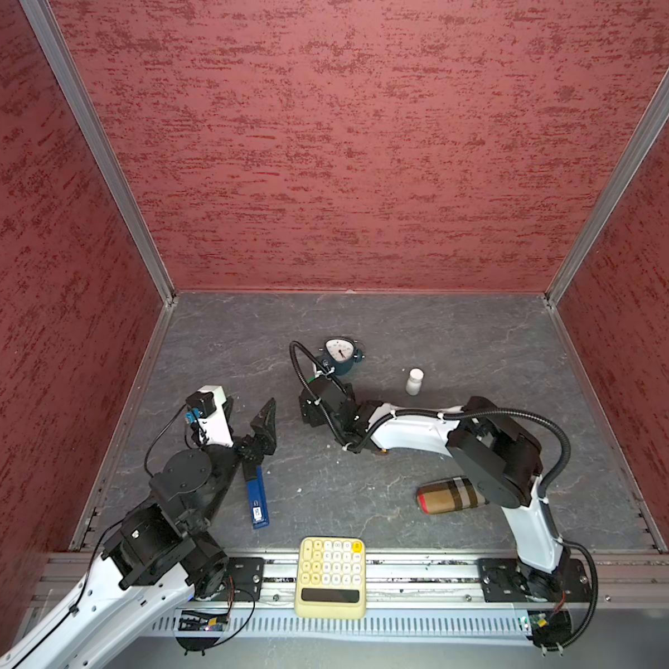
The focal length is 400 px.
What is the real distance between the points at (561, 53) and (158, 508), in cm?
104.2
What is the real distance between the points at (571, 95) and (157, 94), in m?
0.85
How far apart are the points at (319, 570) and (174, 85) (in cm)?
99.2
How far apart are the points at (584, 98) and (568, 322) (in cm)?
61.8
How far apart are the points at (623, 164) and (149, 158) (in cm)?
109.6
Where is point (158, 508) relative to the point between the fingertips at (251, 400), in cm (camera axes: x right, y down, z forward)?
-9.4, 12.3, -14.8
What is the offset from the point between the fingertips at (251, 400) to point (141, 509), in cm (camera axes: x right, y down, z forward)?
-11.4, 12.2, -15.4
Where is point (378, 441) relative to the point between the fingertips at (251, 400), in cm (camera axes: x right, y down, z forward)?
21.8, 6.7, -2.1
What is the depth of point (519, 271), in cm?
120.4
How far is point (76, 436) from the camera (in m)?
0.86
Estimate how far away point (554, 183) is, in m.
0.98
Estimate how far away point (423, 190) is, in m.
0.99
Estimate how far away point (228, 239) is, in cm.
112.1
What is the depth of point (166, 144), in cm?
91.8
